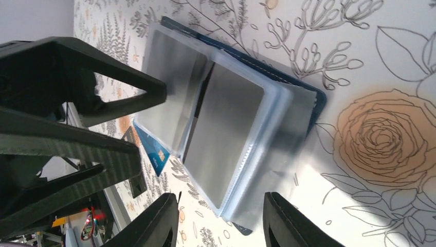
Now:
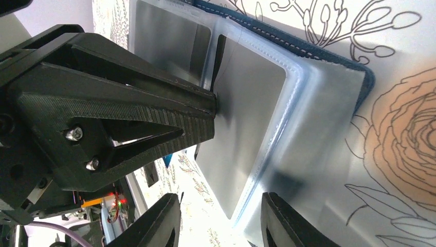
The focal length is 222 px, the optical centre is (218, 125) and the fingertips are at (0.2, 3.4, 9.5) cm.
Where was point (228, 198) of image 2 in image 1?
[218, 192]
